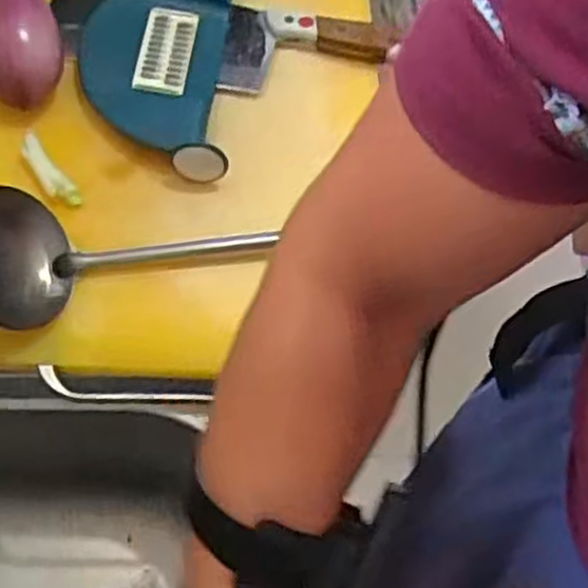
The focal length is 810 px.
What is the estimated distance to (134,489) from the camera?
0.64m

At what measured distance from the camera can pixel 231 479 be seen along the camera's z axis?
1.080ft

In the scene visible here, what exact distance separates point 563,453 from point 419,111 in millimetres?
265

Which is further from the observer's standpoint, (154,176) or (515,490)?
(154,176)

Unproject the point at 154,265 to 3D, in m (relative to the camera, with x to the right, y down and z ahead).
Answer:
(-0.095, -0.020, 0.533)

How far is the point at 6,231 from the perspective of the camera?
49.5cm

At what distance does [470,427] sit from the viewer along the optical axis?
0.63 metres

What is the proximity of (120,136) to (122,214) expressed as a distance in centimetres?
7.3

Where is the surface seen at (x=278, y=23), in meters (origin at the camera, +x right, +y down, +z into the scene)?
(-0.015, -0.222, 0.661)

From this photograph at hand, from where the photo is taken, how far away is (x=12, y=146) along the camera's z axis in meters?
0.58

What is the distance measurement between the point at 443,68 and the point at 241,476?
174mm

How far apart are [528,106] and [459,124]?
0.02 meters

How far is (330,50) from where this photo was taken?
66.2cm

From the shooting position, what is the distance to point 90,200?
552 mm

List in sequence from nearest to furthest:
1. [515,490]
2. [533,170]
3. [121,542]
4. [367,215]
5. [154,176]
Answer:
[533,170] < [367,215] < [515,490] < [154,176] < [121,542]

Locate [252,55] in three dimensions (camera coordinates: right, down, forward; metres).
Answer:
(-0.035, -0.194, 0.649)

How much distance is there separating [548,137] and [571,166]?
0.038ft

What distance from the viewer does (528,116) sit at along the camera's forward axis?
0.25 m

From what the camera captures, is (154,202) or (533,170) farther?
(154,202)

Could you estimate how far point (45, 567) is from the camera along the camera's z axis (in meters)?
0.63

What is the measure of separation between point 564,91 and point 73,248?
0.37m

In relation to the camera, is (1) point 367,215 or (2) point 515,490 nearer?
(1) point 367,215

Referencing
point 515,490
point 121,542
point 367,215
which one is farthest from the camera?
point 121,542
